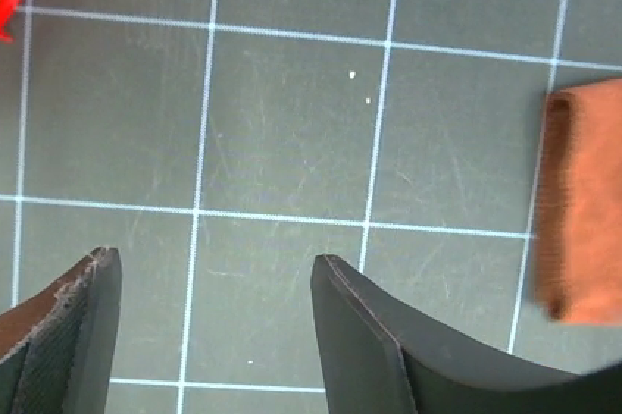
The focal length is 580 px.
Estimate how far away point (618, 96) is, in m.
0.339
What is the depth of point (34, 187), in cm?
33.9
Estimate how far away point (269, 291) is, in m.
0.355
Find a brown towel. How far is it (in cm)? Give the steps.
Position in the image: (618, 182)
Edges: (616, 81), (616, 323)
Size in pixels = 323 − 81 = 242 px
Actual size ≈ 15.2 cm
Depth = focal length × actual size ÷ size in pixels = 580 × 15.2 ÷ 242 = 36.4 cm
